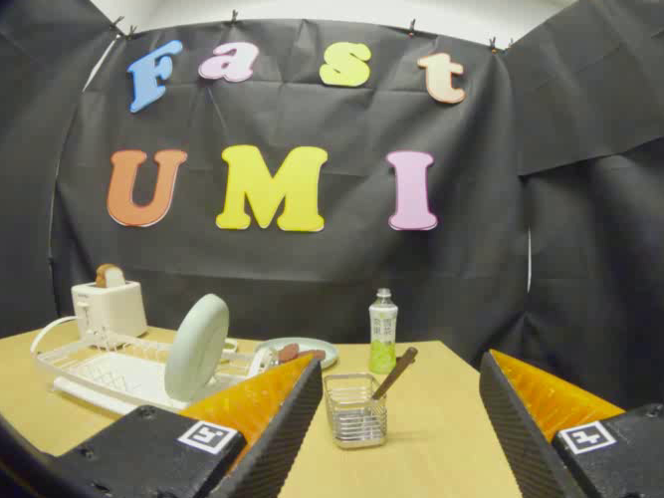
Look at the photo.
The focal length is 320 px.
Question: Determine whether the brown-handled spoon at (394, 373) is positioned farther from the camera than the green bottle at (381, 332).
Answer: No.

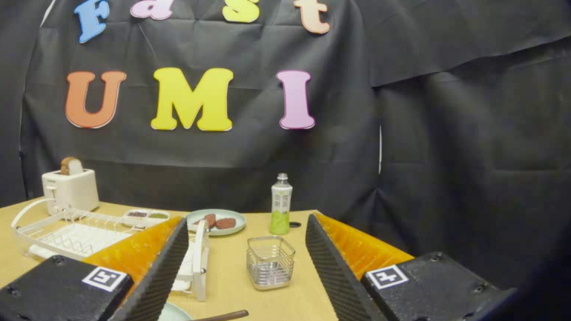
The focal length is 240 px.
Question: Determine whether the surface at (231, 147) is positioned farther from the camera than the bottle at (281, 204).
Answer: Yes.

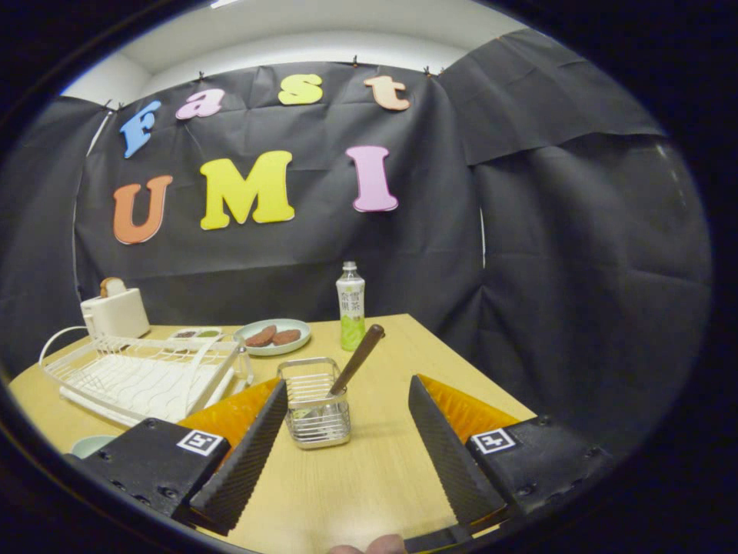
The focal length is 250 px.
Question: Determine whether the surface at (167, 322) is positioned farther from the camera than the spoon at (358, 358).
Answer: Yes.

